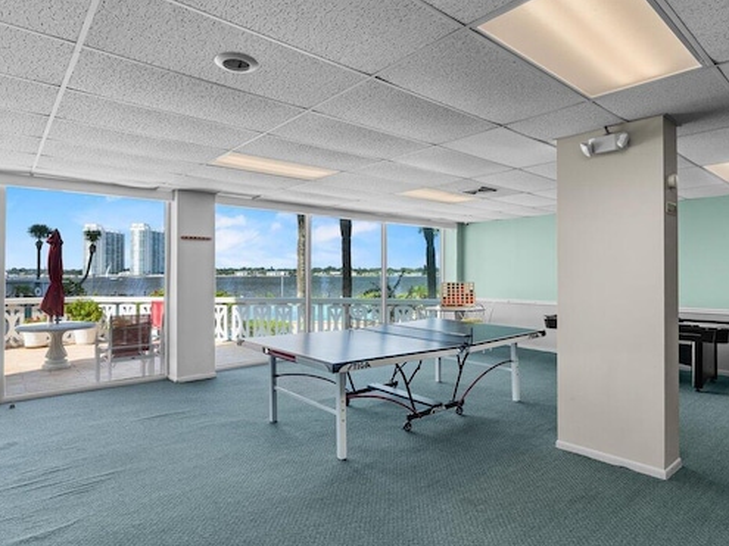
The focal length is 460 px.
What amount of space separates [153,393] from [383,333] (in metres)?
2.74

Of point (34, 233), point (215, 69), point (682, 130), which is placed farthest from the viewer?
point (34, 233)

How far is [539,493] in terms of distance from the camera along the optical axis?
2785mm

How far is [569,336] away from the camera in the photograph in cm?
345

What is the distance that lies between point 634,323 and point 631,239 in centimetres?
57

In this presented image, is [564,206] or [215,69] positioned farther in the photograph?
[564,206]

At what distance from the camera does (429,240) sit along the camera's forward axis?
39.5 feet

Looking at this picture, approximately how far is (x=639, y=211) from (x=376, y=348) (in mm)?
2120

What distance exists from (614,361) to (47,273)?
6.45m

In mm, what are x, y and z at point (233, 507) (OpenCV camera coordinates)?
(-759, 1362, 2653)

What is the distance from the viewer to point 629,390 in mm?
3125

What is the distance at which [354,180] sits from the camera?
5.17 metres

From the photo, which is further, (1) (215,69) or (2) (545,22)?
(1) (215,69)

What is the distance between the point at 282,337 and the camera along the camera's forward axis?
4.26 metres

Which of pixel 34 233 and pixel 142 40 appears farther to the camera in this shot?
pixel 34 233

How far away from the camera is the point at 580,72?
2438 mm

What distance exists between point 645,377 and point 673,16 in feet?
7.24

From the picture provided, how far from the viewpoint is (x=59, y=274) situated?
592 centimetres

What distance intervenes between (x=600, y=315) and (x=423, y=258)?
9429mm

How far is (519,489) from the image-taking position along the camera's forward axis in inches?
112

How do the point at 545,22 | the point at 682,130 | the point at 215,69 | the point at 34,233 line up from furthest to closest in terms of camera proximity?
the point at 34,233, the point at 682,130, the point at 215,69, the point at 545,22

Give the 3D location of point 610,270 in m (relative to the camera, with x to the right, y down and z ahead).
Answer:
(1.74, -0.02, 3.22)

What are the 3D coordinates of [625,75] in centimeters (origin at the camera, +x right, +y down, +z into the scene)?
(141, -106, 248)
